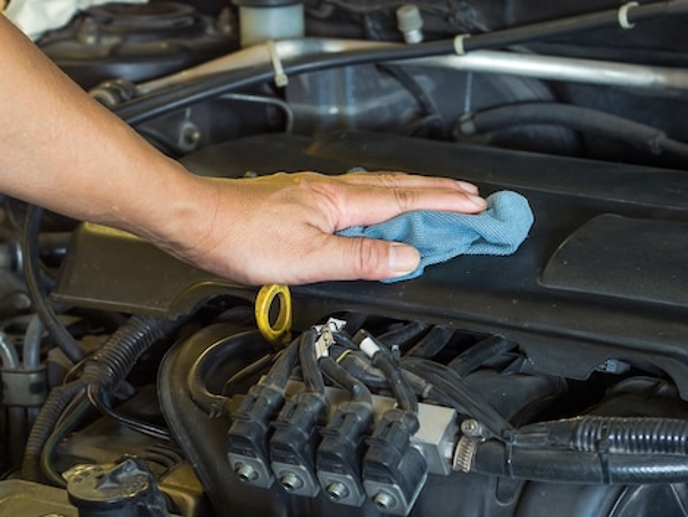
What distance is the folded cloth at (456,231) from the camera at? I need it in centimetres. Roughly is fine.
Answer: 98 centimetres
